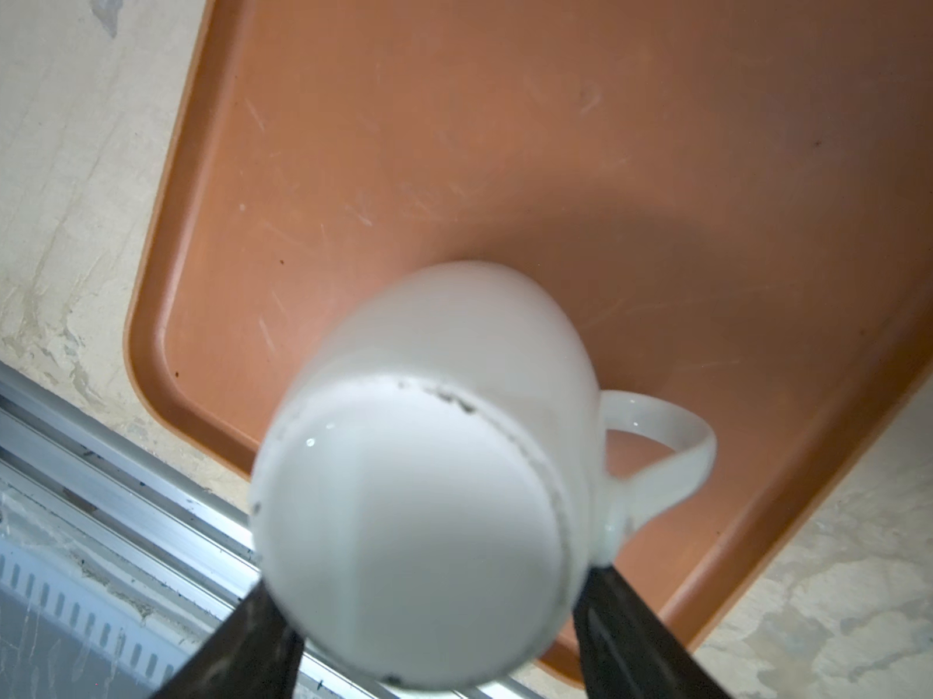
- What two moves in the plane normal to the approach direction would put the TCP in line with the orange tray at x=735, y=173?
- Right: 9.9 cm; up: 7.6 cm
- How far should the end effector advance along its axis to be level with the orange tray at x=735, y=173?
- 7.8 cm
